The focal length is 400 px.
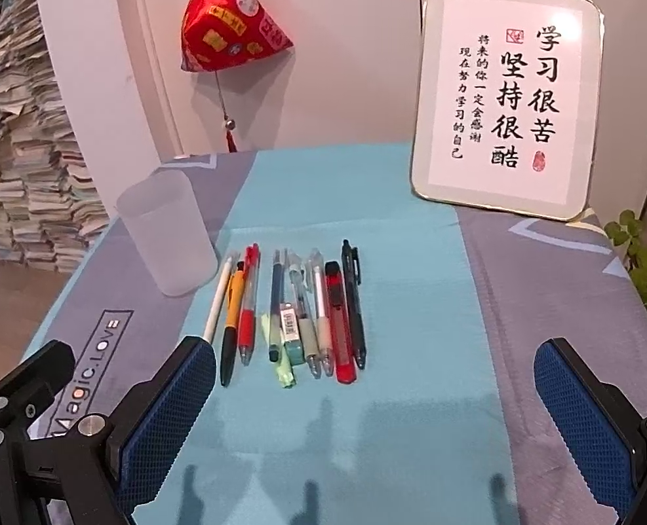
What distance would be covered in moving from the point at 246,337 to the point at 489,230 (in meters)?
0.251

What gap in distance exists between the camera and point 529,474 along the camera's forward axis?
0.202 metres

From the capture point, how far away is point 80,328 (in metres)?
0.353

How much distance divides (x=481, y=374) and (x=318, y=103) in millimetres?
612

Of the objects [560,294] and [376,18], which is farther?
[376,18]

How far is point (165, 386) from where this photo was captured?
0.287ft

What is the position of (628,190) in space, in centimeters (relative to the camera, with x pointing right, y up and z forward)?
(69.3, 15.4, 72.2)

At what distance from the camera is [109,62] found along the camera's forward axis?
65.7 cm

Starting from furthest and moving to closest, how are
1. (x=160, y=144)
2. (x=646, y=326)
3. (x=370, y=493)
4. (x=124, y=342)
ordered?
(x=160, y=144) → (x=124, y=342) → (x=646, y=326) → (x=370, y=493)

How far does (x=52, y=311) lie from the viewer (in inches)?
14.83

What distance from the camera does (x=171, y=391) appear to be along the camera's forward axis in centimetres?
8.8

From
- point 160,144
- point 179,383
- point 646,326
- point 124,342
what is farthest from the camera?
point 160,144

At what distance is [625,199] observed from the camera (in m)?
0.741

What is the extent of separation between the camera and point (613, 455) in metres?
0.059

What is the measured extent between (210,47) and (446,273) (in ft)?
1.604

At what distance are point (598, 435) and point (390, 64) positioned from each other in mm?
706

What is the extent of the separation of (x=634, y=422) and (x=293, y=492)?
21.4cm

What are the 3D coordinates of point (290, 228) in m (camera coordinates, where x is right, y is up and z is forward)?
(-0.035, 0.035, 0.426)

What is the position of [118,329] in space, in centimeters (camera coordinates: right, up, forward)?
(-19.7, -6.7, 34.8)

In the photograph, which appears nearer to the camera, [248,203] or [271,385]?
[271,385]

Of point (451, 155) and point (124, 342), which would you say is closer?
point (124, 342)

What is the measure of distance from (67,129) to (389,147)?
87.6 centimetres

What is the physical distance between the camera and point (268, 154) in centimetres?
56.1
